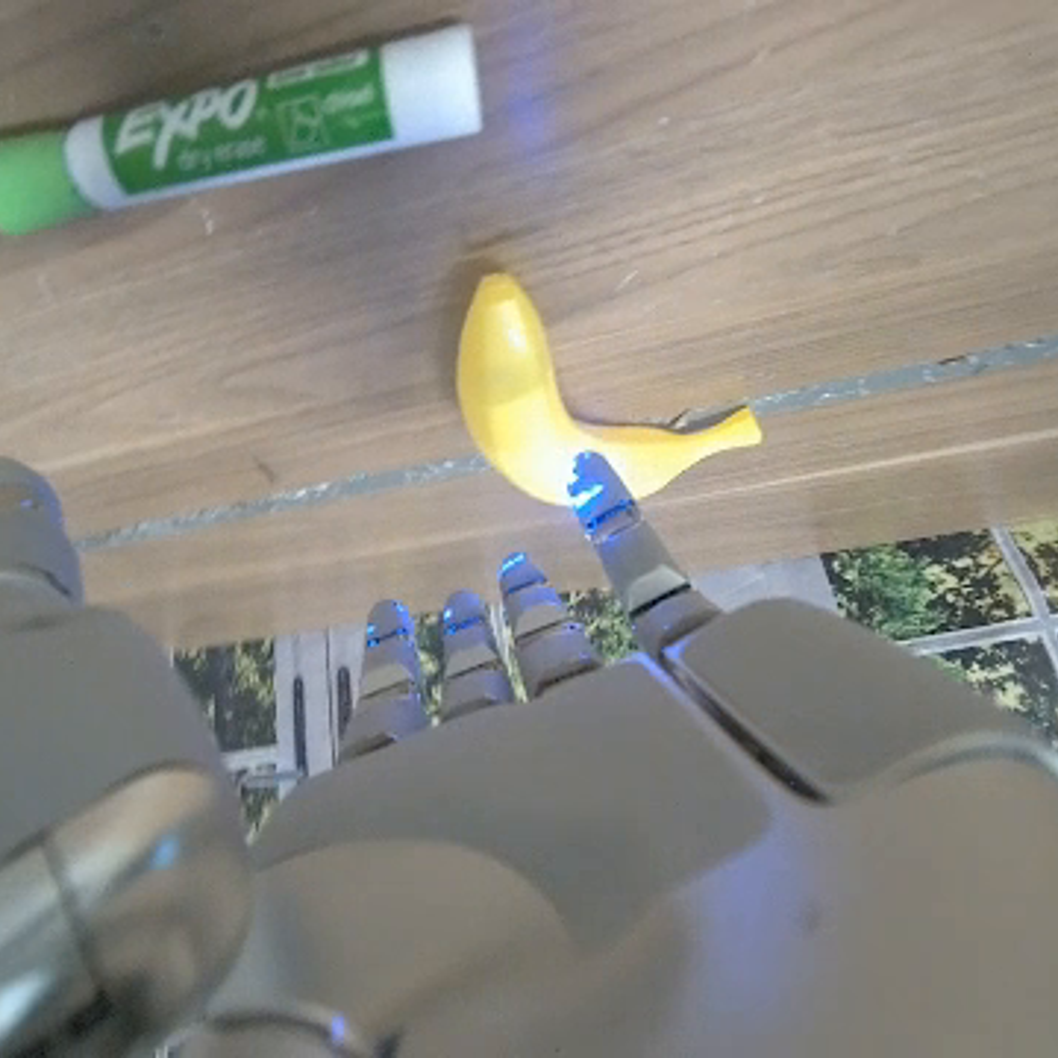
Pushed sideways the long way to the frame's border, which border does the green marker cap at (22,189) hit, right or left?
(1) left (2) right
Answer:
2
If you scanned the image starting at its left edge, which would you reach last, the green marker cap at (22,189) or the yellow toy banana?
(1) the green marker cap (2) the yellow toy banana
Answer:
2
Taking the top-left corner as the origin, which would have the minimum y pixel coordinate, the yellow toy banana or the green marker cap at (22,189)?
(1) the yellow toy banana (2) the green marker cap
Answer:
2
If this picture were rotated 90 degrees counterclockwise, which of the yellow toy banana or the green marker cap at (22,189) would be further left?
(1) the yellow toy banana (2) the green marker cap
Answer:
2
